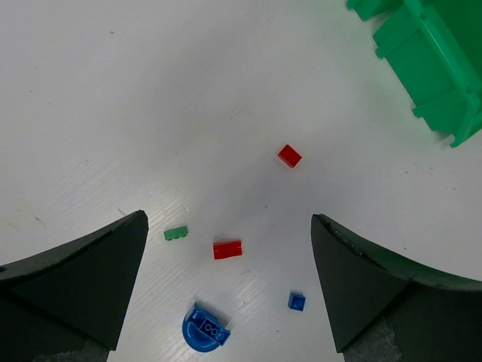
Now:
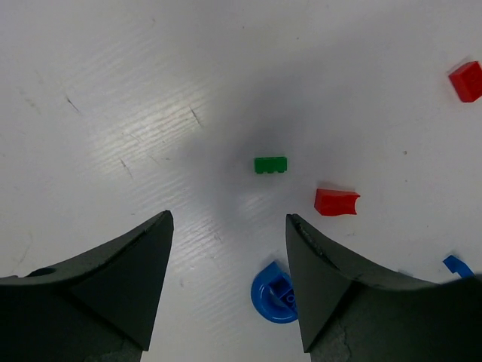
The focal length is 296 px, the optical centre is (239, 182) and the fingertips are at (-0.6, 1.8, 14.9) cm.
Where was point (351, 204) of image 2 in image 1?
[237, 248]
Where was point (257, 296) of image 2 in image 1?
[186, 330]
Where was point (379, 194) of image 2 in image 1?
[256, 237]
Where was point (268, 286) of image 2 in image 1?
[192, 322]
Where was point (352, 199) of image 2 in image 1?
[236, 244]
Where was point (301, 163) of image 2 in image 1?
[198, 228]
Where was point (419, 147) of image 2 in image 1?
[273, 201]
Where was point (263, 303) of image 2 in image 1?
[191, 336]
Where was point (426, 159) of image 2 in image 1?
[281, 208]
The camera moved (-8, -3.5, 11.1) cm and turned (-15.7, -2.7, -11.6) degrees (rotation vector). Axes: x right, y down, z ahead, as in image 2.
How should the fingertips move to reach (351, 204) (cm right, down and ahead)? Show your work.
In image 1: (237, 248)
Lens distortion: small
Corrected for the turn = (237, 248) rotated by (15.7, 2.7, 11.6) degrees = (246, 166)
Shift in x = 246 - 351 = -105 px
Pixels from centre = 246 - 239 = 7 px
Depth = (focal length * move right - pixels from centre * move ahead) / shift = (296 * (-8) - 7 * 11.1) / (-105) = (-2368 - 77.7) / (-105) = -2445.7 / (-105) = 23.3 cm
Right of the camera = (x - centre x) * depth / focal length = (351 - 239) * 23.3 / 296 = 8.8 cm
Down from the camera = (y - centre y) * depth / focal length = (204 - 182) * 23.3 / 296 = 1.7 cm
Offset = (right, down, depth) - fingertips = (8.8, 1.7, 23.3) - (-0.6, 1.8, 14.9) = (9.4, -0.1, 8.4) cm
Between the fingers? no
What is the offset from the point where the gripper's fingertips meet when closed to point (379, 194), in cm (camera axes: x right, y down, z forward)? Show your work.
In image 1: (256, 237)
Lens distortion: small
Corrected for the turn = (256, 237) rotated by (15.7, 2.7, 11.6) degrees = (267, 159)
Shift in x = 267 - 379 = -112 px
Pixels from centre = 267 - 239 = 28 px
Depth = (focal length * move right - pixels from centre * move ahead) / shift = (296 * (-8) - 28 * 11.1) / (-112) = (-2368 - 310.8) / (-112) = -2678.8 / (-112) = 23.9 cm
Right of the camera = (x - centre x) * depth / focal length = (379 - 239) * 23.9 / 296 = 11.3 cm
Down from the camera = (y - centre y) * depth / focal length = (194 - 182) * 23.9 / 296 = 1.0 cm
Offset = (right, down, depth) - fingertips = (11.3, 1.0, 23.9) - (-0.6, 1.8, 14.9) = (11.9, -0.8, 9.0) cm
Between the fingers? no
